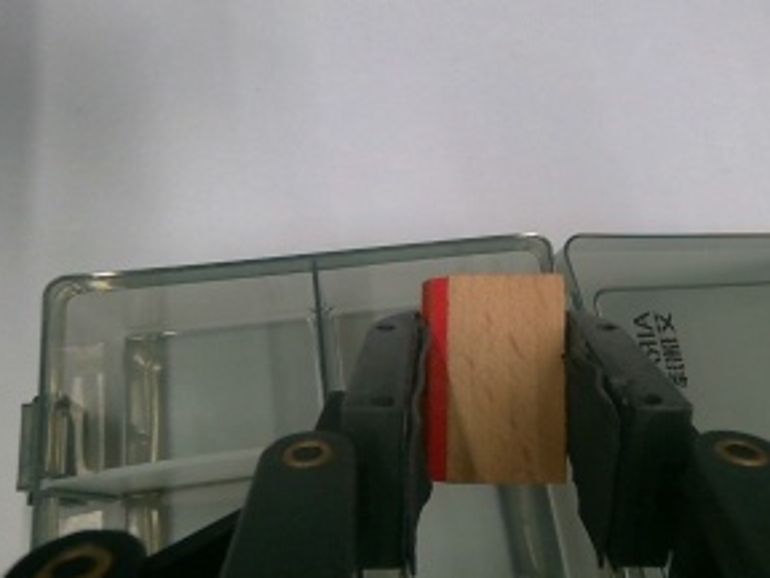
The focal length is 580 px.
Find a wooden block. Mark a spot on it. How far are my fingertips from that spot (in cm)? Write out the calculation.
Where the fingertips would meet: at (488, 354), depth ~ 11.2 cm
Wooden block: at (493, 314), depth ~ 8.4 cm
Forward = object depth - fingertip depth = 8.4 - 11.2 = -2.8 cm
Right of the fingertips ~ -0.2 cm
Down from the fingertips ~ -0.7 cm
Distance = sqrt(forward**2 + right**2 + down**2) = sqrt((-2.8)**2 + (-0.2)**2 + (-0.7)**2) = 2.9 cm
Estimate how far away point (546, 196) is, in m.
0.215
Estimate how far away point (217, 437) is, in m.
0.173
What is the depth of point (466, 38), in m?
0.234
